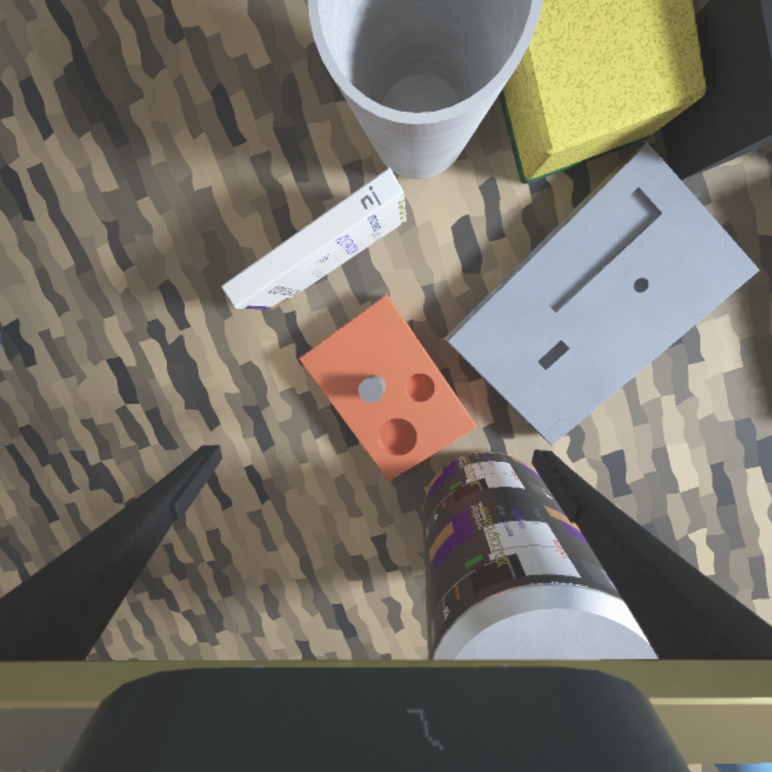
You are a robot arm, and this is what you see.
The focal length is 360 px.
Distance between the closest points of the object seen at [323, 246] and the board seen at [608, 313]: 6 cm
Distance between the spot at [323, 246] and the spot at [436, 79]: 10 cm
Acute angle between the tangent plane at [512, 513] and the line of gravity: 0 deg
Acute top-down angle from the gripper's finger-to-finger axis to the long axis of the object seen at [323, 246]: 33 deg
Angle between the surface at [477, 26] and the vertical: 8 deg
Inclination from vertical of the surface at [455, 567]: 0 deg
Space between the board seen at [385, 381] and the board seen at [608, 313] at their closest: 1 cm
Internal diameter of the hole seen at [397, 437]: 2 cm
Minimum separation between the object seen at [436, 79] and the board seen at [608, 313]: 6 cm
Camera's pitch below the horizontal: 78 deg
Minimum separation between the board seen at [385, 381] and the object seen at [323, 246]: 3 cm
